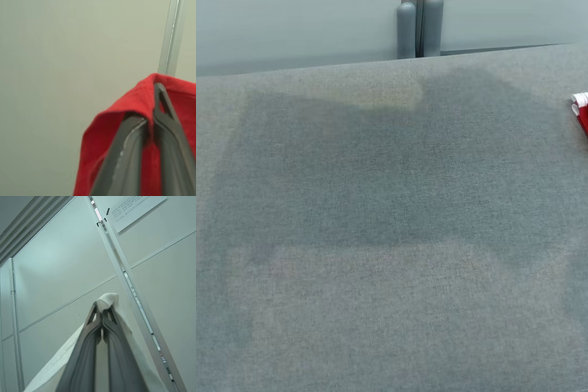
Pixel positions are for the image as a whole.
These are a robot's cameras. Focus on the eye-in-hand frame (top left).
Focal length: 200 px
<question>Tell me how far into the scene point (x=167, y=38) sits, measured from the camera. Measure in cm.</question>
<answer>~52.6 centimeters</answer>
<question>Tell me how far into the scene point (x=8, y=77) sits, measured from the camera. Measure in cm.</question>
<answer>~48.2 centimeters</answer>
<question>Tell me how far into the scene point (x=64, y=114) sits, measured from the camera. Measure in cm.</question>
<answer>~53.6 centimeters</answer>
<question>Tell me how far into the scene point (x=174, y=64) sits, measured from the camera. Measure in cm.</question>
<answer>~53.8 centimeters</answer>
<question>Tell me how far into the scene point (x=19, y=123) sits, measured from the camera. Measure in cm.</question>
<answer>~51.2 centimeters</answer>
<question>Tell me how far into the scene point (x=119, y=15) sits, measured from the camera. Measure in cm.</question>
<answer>~49.9 centimeters</answer>
